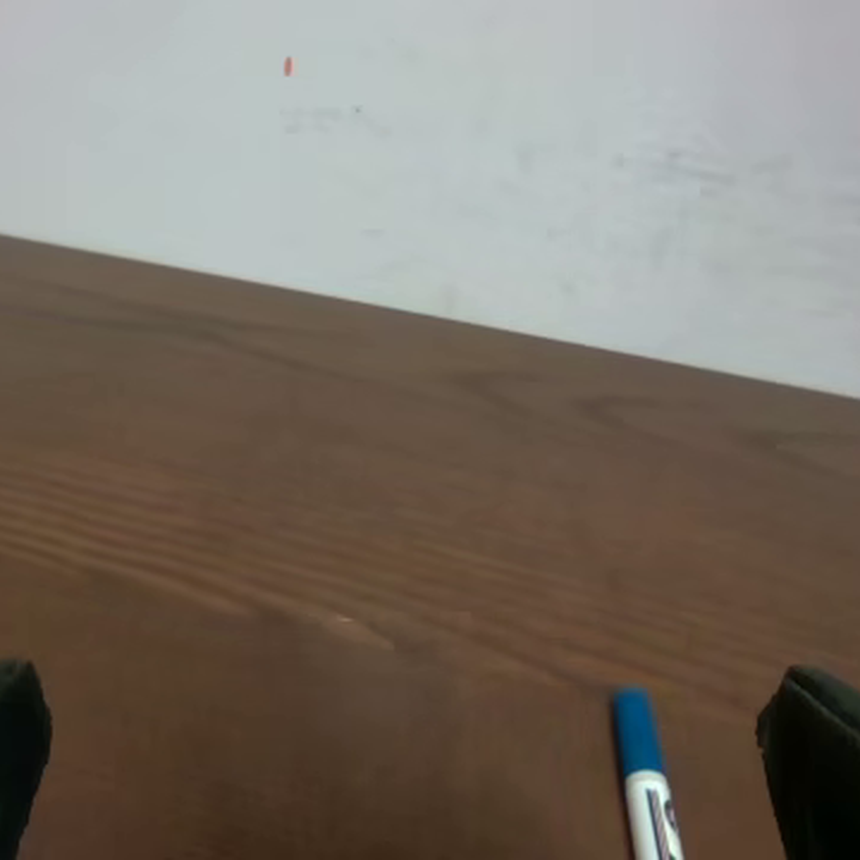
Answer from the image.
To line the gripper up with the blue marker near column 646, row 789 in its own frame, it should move 3 inches right and 6 inches down.
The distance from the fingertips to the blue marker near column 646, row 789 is 8 inches.
